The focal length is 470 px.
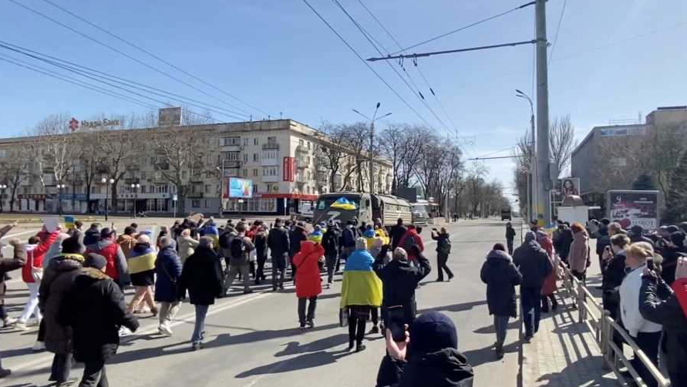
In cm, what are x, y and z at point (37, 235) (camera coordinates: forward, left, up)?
(998, 617, -85)

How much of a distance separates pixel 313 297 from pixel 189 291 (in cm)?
216

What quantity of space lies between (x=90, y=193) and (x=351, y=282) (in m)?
82.8

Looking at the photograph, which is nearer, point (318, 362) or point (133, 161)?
point (318, 362)

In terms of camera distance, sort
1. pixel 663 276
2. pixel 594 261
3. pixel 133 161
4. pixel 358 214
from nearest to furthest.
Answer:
1. pixel 663 276
2. pixel 594 261
3. pixel 358 214
4. pixel 133 161

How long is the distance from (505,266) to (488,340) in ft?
5.33

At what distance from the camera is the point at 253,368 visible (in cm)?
631

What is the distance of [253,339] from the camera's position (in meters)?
7.75

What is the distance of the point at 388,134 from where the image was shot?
6782 cm

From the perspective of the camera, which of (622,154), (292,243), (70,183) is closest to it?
(292,243)

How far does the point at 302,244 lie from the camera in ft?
27.0

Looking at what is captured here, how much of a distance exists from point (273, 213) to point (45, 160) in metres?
30.0

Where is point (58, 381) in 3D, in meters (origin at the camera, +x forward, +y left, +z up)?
(5.74, 3.32, -2.20)

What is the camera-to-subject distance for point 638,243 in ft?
15.8

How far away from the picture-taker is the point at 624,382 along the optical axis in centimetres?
480

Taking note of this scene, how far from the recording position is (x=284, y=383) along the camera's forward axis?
576 cm

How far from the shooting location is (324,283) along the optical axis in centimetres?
1385

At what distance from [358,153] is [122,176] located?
108 ft

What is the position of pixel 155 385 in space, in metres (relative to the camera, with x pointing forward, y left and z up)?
(5.72, 2.21, -2.27)

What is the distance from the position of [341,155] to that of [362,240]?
2332 inches

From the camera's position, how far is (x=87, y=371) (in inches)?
186

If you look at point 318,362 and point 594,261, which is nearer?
point 318,362

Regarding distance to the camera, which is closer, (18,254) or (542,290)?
(18,254)
